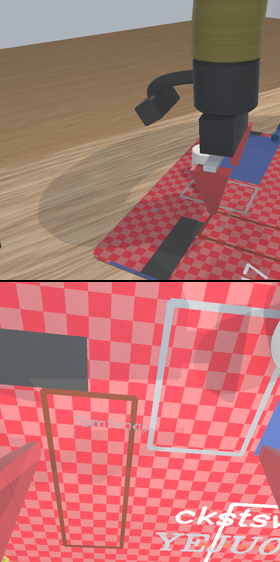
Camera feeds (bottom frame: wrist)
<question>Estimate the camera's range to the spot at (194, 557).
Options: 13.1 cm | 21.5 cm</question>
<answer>21.5 cm</answer>
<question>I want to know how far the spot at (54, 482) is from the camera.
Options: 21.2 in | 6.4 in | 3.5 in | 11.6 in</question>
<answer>6.4 in</answer>
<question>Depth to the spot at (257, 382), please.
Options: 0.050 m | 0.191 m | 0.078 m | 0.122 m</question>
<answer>0.122 m</answer>
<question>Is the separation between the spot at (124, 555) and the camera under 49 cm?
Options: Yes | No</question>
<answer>Yes</answer>
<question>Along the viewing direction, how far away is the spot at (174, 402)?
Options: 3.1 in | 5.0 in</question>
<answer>5.0 in</answer>
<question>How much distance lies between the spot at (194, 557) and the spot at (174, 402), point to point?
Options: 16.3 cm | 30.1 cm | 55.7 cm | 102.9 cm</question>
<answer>16.3 cm</answer>
